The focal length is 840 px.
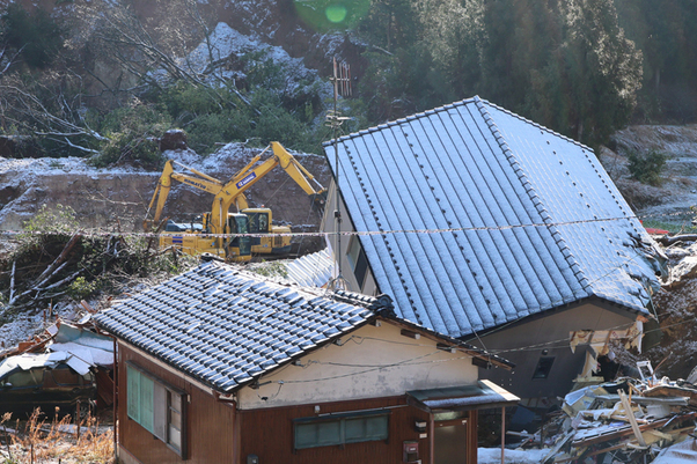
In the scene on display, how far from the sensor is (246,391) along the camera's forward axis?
10247 mm

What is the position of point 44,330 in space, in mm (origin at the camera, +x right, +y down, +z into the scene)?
(-7408, 2400, 20438)

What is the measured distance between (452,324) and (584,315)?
2.95 meters

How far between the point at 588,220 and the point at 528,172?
1861mm

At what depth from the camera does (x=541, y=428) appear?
52.4ft

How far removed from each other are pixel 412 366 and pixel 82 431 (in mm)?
7670

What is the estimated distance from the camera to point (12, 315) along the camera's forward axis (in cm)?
2170

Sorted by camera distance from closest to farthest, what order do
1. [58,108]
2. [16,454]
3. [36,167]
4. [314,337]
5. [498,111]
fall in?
[314,337] < [16,454] < [498,111] < [36,167] < [58,108]

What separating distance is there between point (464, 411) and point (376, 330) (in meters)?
1.69

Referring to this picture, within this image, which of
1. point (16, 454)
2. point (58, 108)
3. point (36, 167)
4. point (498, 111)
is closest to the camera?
point (16, 454)

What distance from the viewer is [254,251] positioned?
26919 millimetres

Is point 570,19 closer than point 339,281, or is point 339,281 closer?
point 339,281

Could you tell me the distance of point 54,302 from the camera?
2205cm

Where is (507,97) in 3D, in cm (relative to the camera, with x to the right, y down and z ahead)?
(775, -653, 4061)

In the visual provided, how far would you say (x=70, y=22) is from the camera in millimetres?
50657

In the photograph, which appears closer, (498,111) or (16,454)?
(16,454)

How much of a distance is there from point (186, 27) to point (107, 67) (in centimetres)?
680

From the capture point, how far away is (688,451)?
12.6 m

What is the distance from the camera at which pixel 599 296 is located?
1660cm

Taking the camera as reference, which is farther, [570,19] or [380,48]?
[380,48]

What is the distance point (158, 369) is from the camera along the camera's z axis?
12.5 meters

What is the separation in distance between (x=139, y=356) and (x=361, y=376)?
13.6 ft

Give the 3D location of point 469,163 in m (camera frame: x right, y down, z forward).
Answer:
(2.99, -1.69, 20.64)
